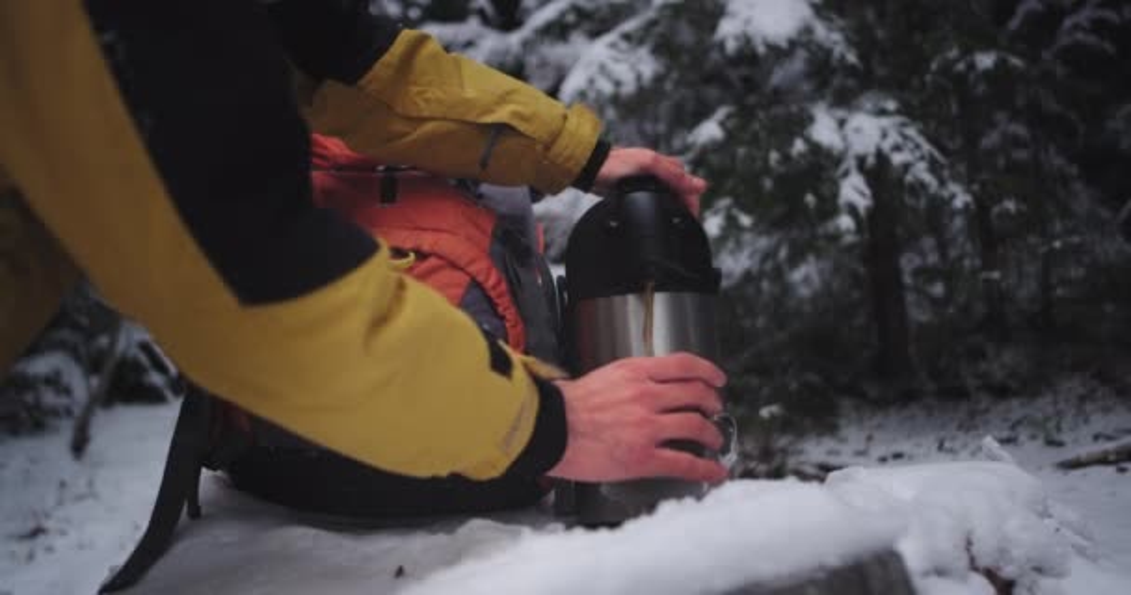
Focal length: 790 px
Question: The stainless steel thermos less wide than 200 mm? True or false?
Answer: true

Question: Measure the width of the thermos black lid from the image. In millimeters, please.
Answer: approximately 150 mm

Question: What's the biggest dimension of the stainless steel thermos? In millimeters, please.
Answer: approximately 363 mm

